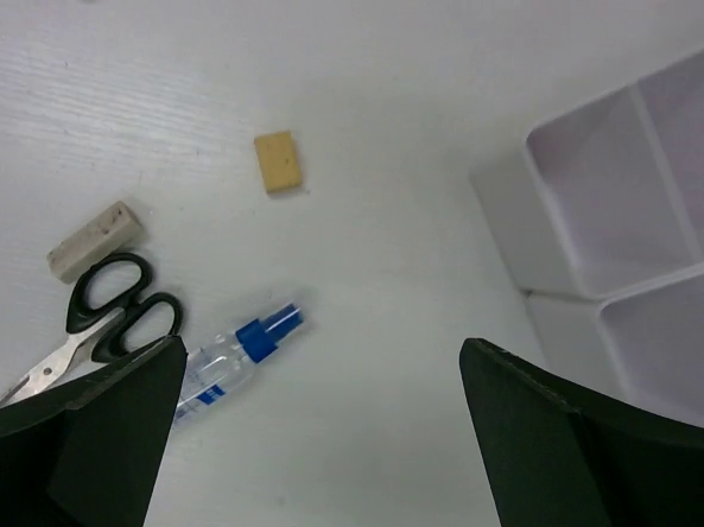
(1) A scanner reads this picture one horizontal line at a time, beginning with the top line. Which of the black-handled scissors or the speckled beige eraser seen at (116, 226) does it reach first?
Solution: the speckled beige eraser
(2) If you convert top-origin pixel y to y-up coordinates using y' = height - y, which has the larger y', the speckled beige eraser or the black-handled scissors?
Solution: the speckled beige eraser
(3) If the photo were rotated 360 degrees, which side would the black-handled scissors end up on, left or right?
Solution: left
